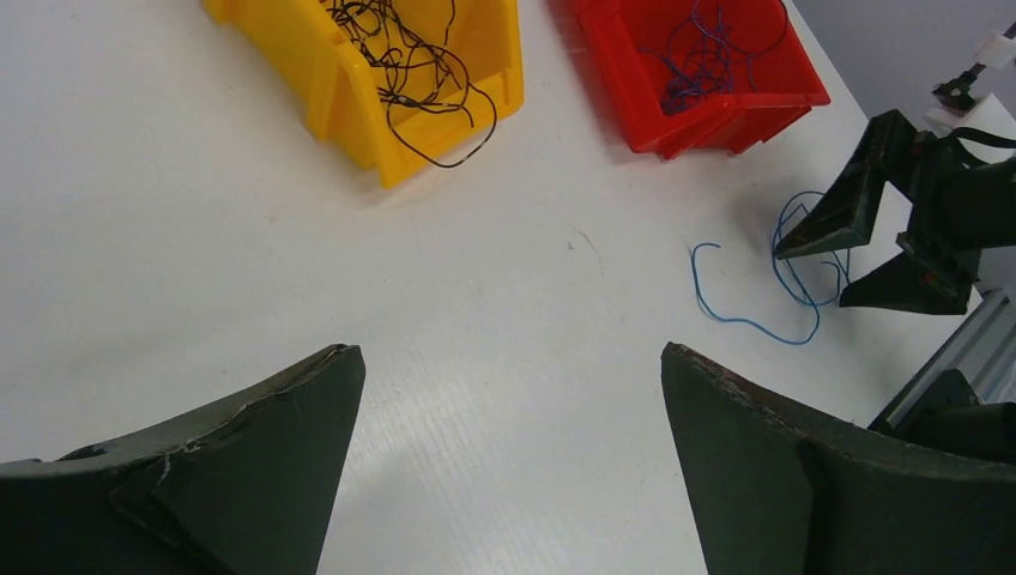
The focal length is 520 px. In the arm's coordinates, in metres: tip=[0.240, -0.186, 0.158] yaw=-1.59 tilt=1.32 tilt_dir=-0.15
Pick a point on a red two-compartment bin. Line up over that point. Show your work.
Red two-compartment bin: at (633, 29)
Spot straight below the gripper: (397, 426)
Offset right in the picture ≈ 0.155 m
Offset up in the picture ≈ 0.324 m
Picture right, in the arm's axes = (cos(yaw), sin(yaw)) = (cos(-1.59), sin(-1.59)) = (-0.019, -1.000)
Picture up, in the arm's axes = (-sin(yaw), cos(yaw)) = (1.000, -0.019)
Move = offset right × picture right + offset up × picture up = 0.155 × (-0.019, -1.000) + 0.324 × (1.000, -0.019) = (0.321, -0.161) m
Goal = tip + move = (0.240, -0.186) + (0.321, -0.161) = (0.561, -0.347) m
Distance to move = √(0.321² + (-0.161)²) = 0.359 m
Lined up already (within 0.02 m)? 0.359 ≥ 0.02, so no
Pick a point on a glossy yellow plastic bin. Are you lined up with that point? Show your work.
Glossy yellow plastic bin: at (301, 41)
Spot straight below the gripper: (397, 426)
Offset right in the picture ≈ -0.077 m
Offset up in the picture ≈ 0.171 m
Picture right, in the arm's axes = (cos(yaw), sin(yaw)) = (cos(-1.59), sin(-1.59)) = (-0.019, -1.000)
Picture up, in the arm's axes = (-sin(yaw), cos(yaw)) = (1.000, -0.019)
Move = offset right × picture right + offset up × picture up = -0.077 × (-0.019, -1.000) + 0.171 × (1.000, -0.019) = (0.172, 0.074) m
Goal = tip + move = (0.240, -0.186) + (0.172, 0.074) = (0.412, -0.112) m
Distance to move = √(0.172² + 0.074²) = 0.187 m
Lined up (within 0.02 m)? 0.187 ≥ 0.02, so no
